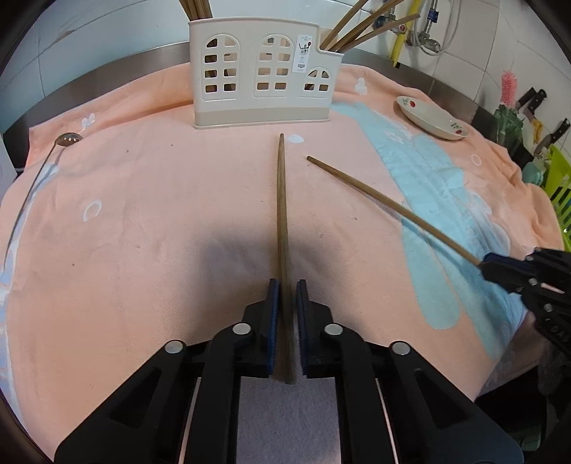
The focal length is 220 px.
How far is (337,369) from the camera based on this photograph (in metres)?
0.07

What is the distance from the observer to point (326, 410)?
85 millimetres

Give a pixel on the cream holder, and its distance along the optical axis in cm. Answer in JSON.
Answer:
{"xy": [263, 70], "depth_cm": 20.3}

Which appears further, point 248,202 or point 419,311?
point 248,202

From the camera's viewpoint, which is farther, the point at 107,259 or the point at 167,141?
the point at 167,141

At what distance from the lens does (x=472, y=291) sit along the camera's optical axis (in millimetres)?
137

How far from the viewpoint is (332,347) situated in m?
0.07

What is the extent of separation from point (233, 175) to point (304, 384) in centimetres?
16.9

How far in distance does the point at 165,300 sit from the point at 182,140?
0.19 metres

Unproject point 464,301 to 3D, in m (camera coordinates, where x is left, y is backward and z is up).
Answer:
(-0.146, -0.131, -0.058)

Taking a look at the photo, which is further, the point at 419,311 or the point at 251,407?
the point at 419,311

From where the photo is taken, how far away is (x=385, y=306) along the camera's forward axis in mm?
126

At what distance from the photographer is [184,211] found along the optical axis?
155 mm

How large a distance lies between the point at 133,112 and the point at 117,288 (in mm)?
301

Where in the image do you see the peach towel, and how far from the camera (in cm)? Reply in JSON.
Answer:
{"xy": [143, 213], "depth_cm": 14.9}

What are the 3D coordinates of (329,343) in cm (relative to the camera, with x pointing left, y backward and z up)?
(-1.6, -7.3, -4.2)

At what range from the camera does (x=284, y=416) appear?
0.267 feet

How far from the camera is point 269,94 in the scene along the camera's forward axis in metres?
0.23

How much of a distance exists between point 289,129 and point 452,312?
0.860 ft

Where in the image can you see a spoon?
(67, 139)
